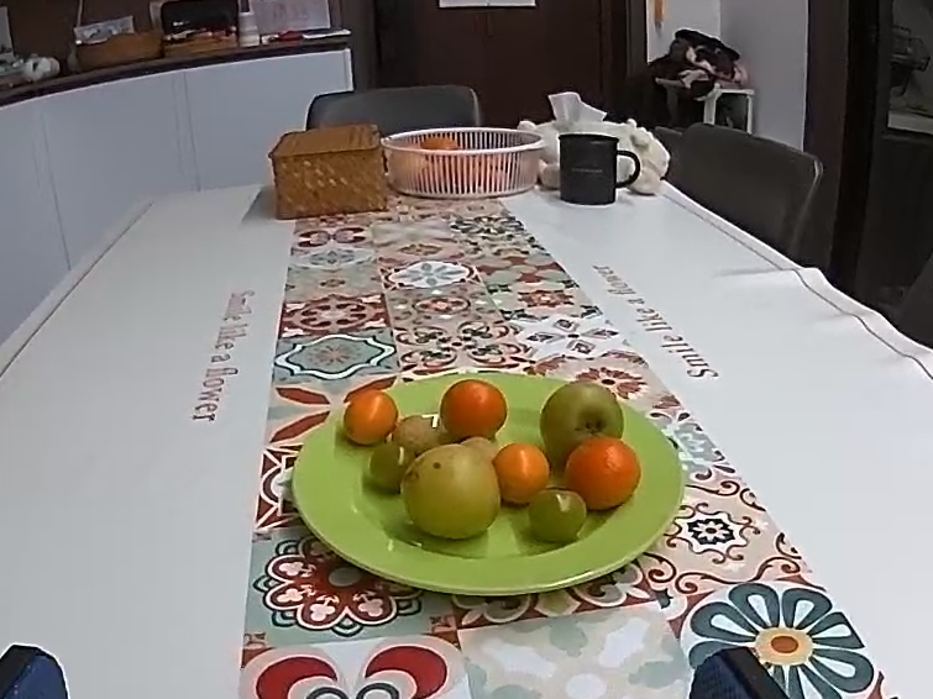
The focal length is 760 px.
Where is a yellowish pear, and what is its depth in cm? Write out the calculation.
Position in the image: (450, 489)
Edges: (401, 499), (498, 485)
Apparent span = sqrt((498 - 401)^2 + (499 - 485)^2) = 98 px
Physical span: about 4.9 cm
Depth = focal length * physical span / apparent span = 760 * 4.9 / 98 = 38.0 cm
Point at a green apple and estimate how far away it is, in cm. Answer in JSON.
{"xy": [580, 415], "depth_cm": 42.3}
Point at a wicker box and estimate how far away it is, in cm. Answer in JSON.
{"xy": [329, 172], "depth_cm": 101.9}
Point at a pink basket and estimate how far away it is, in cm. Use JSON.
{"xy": [462, 162], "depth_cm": 104.5}
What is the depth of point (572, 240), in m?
0.878
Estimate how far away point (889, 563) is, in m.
0.348
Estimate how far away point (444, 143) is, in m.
1.166
